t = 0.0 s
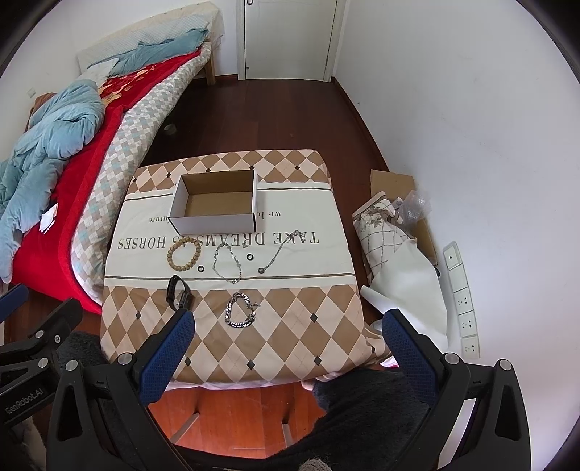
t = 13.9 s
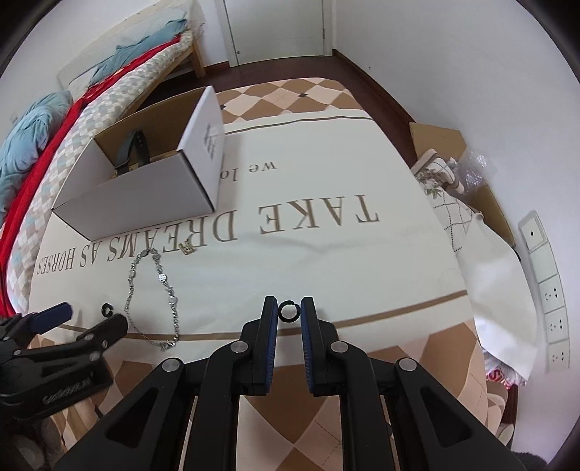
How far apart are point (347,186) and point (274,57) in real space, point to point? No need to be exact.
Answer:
84 inches
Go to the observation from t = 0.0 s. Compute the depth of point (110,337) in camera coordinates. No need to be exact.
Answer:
13 inches
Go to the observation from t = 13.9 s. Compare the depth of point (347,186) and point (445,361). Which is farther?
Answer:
point (347,186)
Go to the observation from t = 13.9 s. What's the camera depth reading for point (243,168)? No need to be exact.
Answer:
8 inches
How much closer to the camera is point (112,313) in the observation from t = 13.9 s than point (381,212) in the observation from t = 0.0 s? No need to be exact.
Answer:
26 inches
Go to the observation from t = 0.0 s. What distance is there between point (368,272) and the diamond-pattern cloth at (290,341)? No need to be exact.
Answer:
21 inches
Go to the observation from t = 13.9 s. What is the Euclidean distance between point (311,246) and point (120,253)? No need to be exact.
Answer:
7 inches
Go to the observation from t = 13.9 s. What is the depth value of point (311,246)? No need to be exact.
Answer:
6 inches
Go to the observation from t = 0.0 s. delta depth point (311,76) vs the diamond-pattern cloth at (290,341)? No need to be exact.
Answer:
56 inches
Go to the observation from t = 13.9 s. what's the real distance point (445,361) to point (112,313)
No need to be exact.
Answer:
11 inches
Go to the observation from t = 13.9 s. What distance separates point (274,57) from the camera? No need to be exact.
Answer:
59 inches
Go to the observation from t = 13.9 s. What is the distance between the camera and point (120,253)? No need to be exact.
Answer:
7 inches
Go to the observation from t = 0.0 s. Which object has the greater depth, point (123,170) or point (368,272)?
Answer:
point (368,272)
